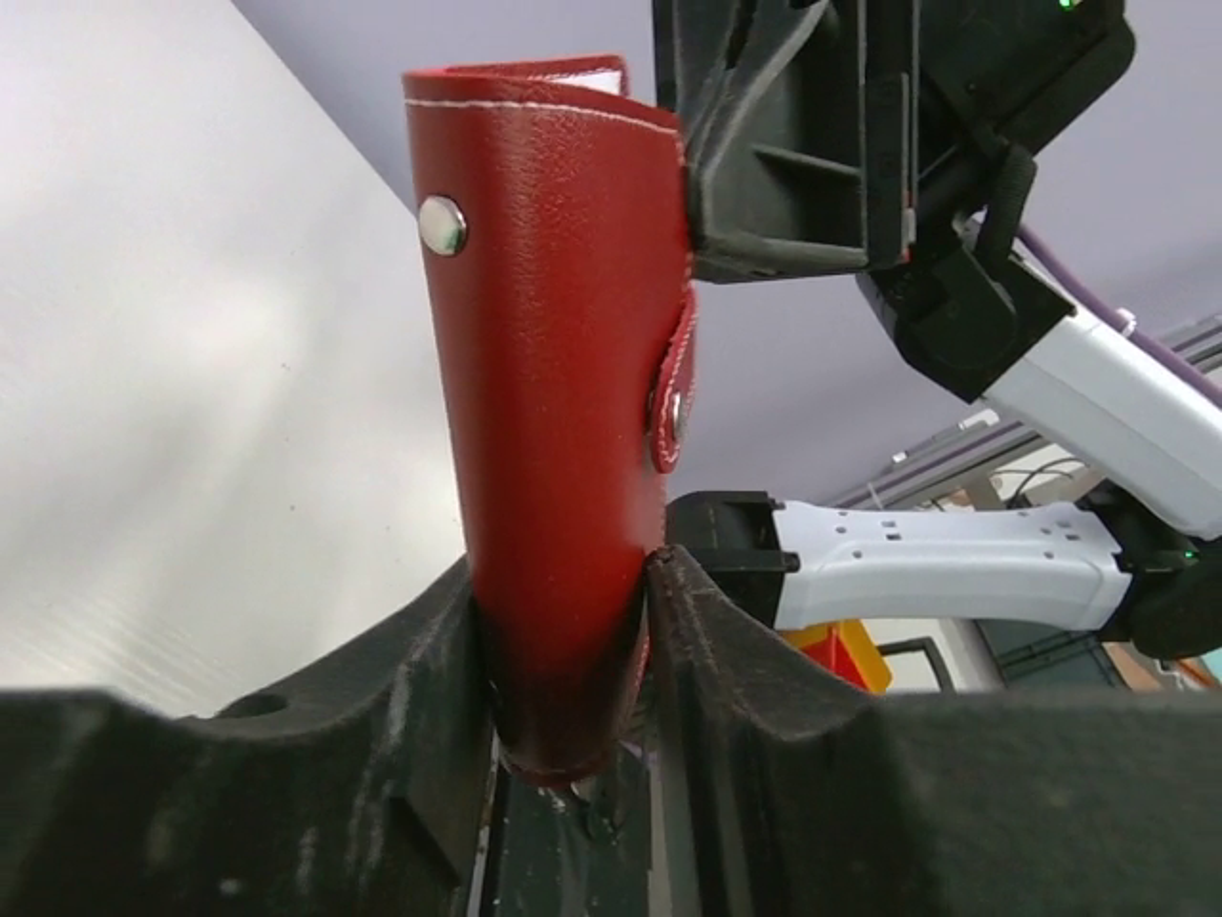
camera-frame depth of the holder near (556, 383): 0.10 m
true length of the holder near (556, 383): 0.10 m
